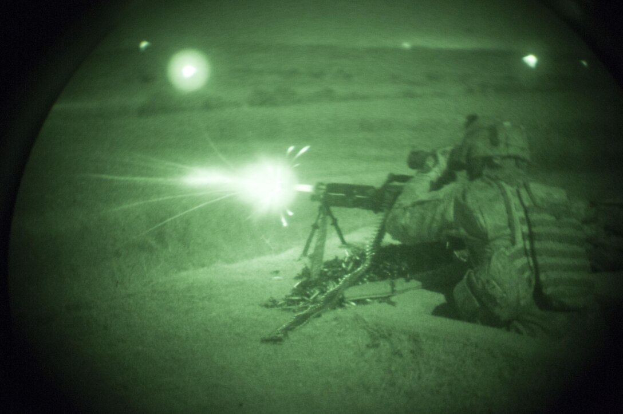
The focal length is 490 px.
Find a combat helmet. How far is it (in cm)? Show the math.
Position in the image: (492, 141)
Edge pixels: (462, 140), (527, 141)
Size in pixels = √((527 − 462)² + (141 − 140)²) = 65 px
Physical size ≈ 26.2 cm
Distance = focal length × physical size ÷ size in pixels = 490 × 26.2 ÷ 65 = 197.5 cm
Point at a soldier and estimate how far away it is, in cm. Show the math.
Position in the image: (502, 233)
Edge pixels: (442, 150), (571, 330)
Size in pixels = √((571 − 442)² + (330 − 150)²) = 221 px
Physical size ≈ 86.9 cm
Distance = focal length × physical size ÷ size in pixels = 490 × 86.9 ÷ 221 = 192.7 cm
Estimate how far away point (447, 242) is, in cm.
198.3
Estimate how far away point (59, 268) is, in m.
2.059
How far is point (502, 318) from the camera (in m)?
1.880
